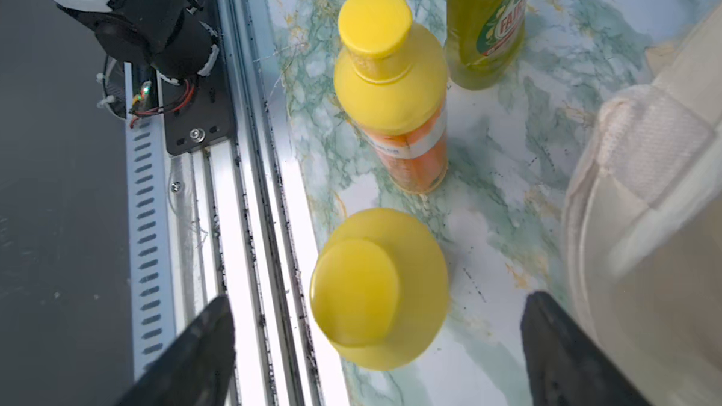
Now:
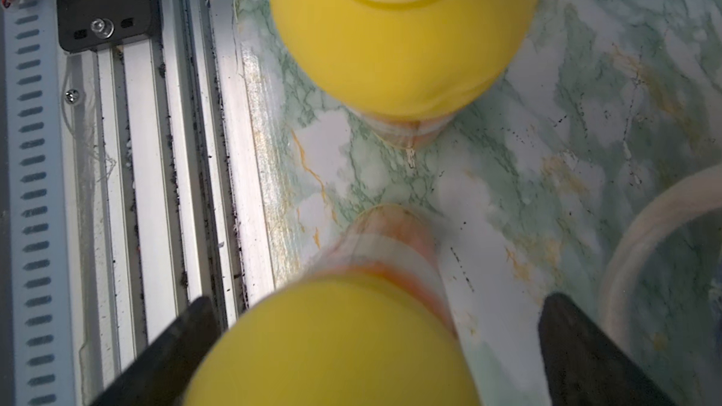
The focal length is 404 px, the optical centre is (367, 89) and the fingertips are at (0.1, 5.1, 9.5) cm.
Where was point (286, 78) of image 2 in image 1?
[328, 155]
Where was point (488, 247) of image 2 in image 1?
[492, 264]
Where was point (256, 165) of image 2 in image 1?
[310, 223]
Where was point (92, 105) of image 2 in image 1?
[189, 192]
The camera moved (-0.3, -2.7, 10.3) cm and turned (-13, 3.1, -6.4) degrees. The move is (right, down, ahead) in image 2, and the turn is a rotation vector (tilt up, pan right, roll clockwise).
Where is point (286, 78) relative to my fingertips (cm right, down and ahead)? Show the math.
Same point in image 1: (328, 155)
Lens distortion: small, but non-square pixels can throw off triangulation
Depth by eye ≈ 27.5 cm
Right of the camera = (x − centre x) × depth ÷ focal length = (286 − 367) × 27.5 ÷ 404 = -5.5 cm
Down from the camera = (y − centre y) × depth ÷ focal length = (78 − 89) × 27.5 ÷ 404 = -0.7 cm
Offset = (right, down, depth) − fingertips = (-5.5, -0.7, 27.5) − (0.1, 5.1, 9.5) = (-5.6, -5.8, 18.0) cm
Between the fingers? no
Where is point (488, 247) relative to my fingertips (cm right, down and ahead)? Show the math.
Same point in image 1: (492, 264)
Lens distortion: small
With the camera's turn undone = (492, 264) rotated by (13, -3.1, 6.4) degrees = (447, 172)
Shift in y = 172 − 247 = -75 px
Pixels from centre = 172 − 89 = 83 px
Depth = (focal length × move down − pixels from centre × move ahead) ÷ shift = (404 × (-2.7) − 83 × 10.3) ÷ (-75) = (-1090.8 − 854.9) ÷ (-75) = -1945.7 ÷ (-75) = 25.9 cm
Right of the camera ≈ 7.7 cm
Down from the camera ≈ 9.5 cm
Offset = (right, down, depth) − fingertips = (7.7, 9.5, 25.9) − (0.1, 5.1, 9.5) = (7.6, 4.4, 16.4) cm
Between the fingers? no
